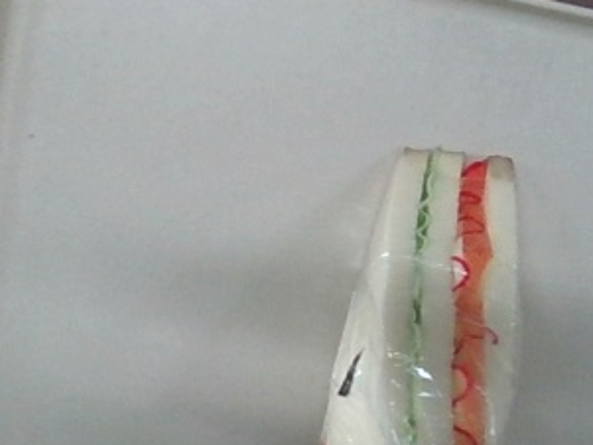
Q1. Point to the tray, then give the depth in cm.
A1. (134, 83), 32.6 cm

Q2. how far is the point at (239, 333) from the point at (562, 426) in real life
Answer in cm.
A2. 15.0 cm

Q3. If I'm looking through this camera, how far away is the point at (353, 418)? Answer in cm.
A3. 27.2 cm

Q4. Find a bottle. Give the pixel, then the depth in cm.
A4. not in view

